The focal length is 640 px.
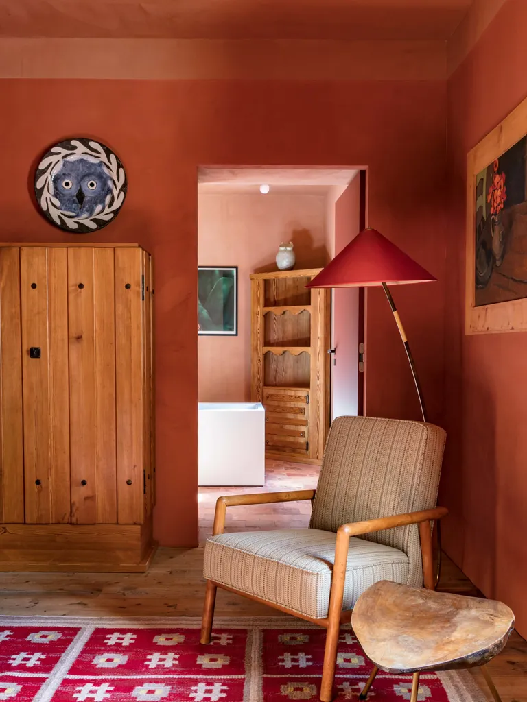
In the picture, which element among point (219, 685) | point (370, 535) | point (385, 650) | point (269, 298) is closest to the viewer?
point (385, 650)

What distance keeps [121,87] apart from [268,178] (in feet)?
4.06

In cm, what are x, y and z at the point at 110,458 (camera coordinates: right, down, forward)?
(-77, 54, 321)

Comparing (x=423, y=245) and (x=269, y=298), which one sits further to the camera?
(x=269, y=298)

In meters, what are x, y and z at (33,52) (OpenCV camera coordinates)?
(-1.27, -1.65, 3.51)

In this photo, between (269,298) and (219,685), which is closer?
(219,685)

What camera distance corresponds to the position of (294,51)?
3.54 metres

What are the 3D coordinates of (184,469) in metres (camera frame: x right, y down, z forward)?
(-0.45, 0.67, 3.61)

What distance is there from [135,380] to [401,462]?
1406mm

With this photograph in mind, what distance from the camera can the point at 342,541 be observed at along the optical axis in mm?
2047

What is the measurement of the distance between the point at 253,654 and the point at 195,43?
3074 millimetres

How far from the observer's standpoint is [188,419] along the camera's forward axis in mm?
3609

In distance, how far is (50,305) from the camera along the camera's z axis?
3.18 meters

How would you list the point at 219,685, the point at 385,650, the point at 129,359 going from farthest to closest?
the point at 129,359
the point at 219,685
the point at 385,650

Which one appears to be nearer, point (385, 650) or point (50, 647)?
point (385, 650)

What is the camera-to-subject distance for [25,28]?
3.39 metres

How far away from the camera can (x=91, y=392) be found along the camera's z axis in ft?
10.5

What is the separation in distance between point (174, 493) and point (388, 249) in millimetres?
1854

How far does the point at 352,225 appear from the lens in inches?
163

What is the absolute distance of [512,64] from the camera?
2.58 meters

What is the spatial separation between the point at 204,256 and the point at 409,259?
4199 millimetres

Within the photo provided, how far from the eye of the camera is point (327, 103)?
3555mm

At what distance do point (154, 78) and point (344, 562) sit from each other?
2.80 meters
